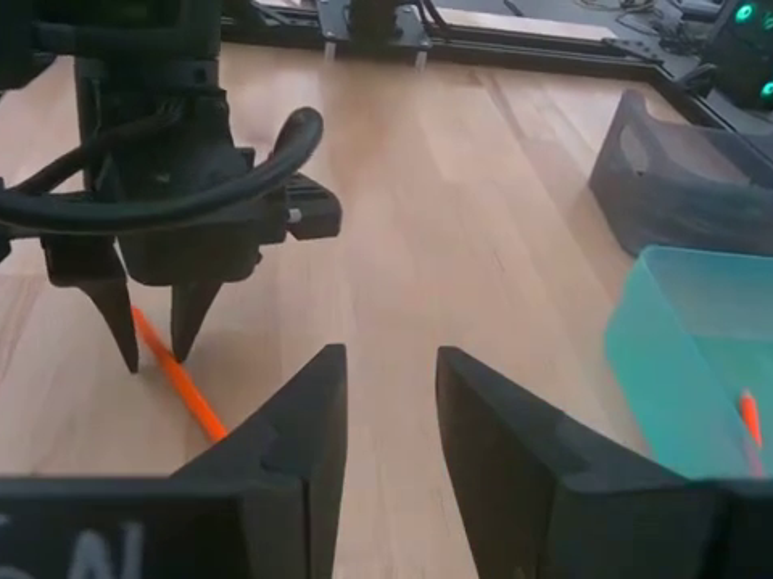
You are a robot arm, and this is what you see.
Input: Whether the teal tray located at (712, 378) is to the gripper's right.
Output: yes
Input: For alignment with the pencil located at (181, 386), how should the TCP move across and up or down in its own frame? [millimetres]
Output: To line the gripper up with the pencil located at (181, 386) in its own frame, it should move 99 millimetres to the left and 92 millimetres down.
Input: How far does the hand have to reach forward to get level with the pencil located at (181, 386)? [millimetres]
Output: Close to 143 millimetres.
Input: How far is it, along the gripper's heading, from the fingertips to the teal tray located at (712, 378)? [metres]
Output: 0.119 metres.
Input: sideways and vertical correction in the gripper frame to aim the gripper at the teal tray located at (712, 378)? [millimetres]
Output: It's 162 millimetres to the right and 72 millimetres down.
